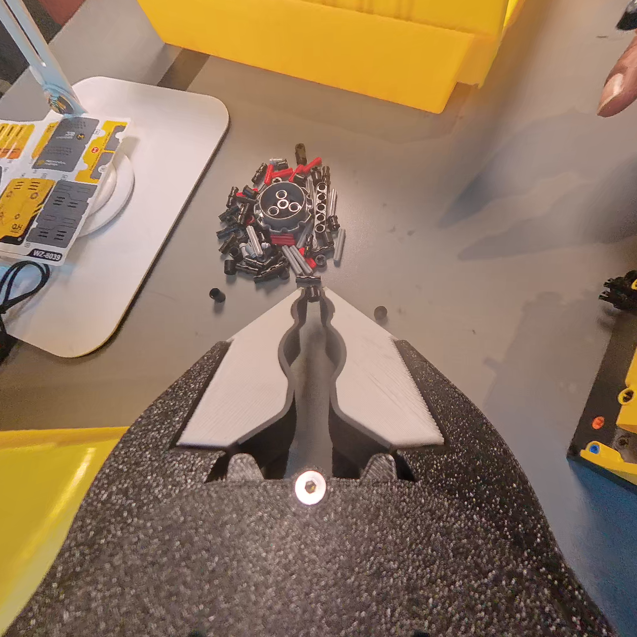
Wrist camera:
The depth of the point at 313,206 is 179 millimetres.
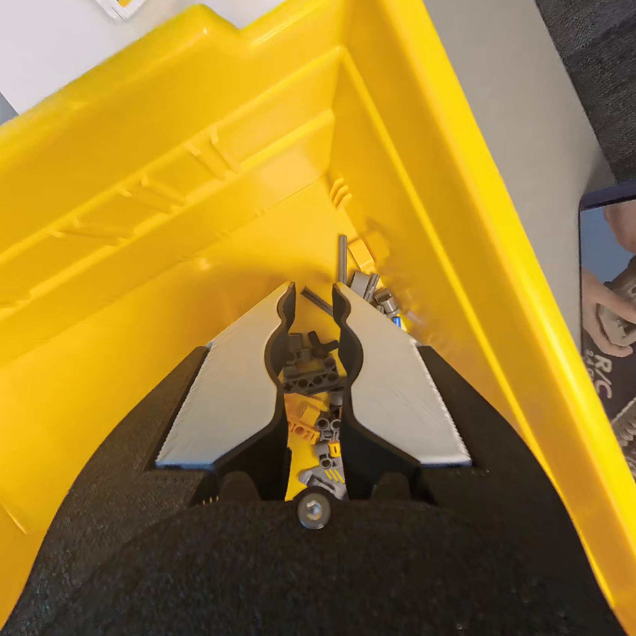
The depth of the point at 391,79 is 67 millimetres.
